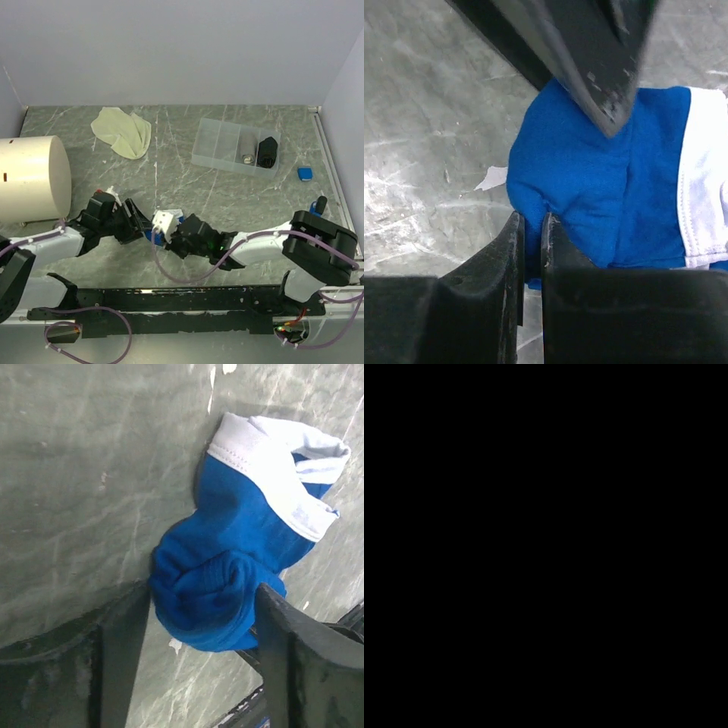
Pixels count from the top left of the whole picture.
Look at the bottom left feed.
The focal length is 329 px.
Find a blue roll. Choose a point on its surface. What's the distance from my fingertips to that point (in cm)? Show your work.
Where the fingertips would meet: pixel (198, 586), depth ≈ 14.9 cm
Blue roll: pixel (225, 569), depth ≈ 14.4 cm
Ahead = object depth - fingertip depth = 14.4 - 14.9 = -0.5 cm
Right of the fingertips ≈ 1.2 cm
Down from the fingertips ≈ -0.8 cm
Total distance = √(ahead² + right² + down²) = √((-0.5)² + 1.2² + (-0.8)²) = 1.5 cm
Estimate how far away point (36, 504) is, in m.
0.10
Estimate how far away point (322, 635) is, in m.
0.09
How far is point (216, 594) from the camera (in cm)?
14.3
